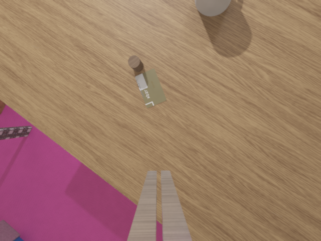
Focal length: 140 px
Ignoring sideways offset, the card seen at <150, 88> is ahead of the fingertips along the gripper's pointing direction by 27.2 cm.
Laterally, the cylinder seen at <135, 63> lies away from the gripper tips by 5.1 cm left.
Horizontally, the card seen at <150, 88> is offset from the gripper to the left.
